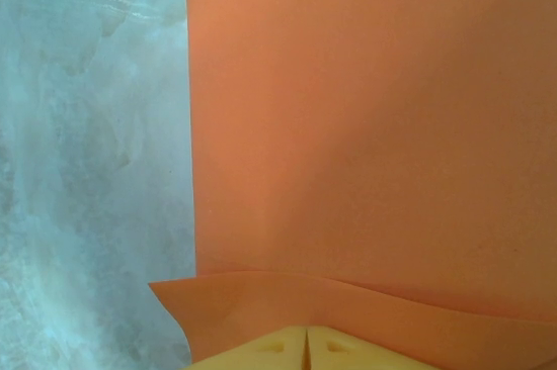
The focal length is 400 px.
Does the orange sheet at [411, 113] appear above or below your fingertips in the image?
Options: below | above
above
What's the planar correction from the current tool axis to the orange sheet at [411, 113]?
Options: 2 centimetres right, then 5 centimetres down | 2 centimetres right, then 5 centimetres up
2 centimetres right, then 5 centimetres up
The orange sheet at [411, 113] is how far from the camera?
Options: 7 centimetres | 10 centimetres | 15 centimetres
7 centimetres
